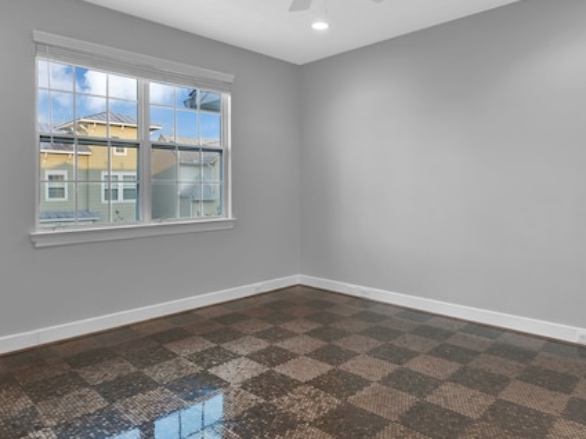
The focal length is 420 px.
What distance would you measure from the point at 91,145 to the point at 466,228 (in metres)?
3.64

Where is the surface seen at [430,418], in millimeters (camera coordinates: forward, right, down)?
(2415, 792, 1142)

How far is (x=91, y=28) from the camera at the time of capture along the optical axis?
3720 millimetres

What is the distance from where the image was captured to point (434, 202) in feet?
14.1

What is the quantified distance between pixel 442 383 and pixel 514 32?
307 cm

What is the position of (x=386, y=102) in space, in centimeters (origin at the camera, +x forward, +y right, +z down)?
(464, 106, -133)

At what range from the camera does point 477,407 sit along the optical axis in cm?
253

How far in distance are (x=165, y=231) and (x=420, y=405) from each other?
290cm

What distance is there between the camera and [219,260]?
4.78 metres

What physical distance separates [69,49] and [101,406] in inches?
113

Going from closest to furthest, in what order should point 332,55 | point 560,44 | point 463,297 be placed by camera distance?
point 560,44
point 463,297
point 332,55

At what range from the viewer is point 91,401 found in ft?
8.79

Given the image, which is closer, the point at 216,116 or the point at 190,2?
the point at 190,2

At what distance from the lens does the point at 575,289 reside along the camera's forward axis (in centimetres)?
345

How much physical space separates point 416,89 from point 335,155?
1.30 m

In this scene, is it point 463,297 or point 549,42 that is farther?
point 463,297

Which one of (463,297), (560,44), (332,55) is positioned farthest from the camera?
(332,55)

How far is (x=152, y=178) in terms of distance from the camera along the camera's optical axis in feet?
14.0

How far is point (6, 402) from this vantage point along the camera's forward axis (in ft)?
8.73

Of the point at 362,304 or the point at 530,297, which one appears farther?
the point at 362,304

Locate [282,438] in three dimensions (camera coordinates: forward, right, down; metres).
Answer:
(2.25, -0.05, 1.15)

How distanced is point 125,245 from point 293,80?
9.98 feet

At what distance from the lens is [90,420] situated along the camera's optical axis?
8.08ft
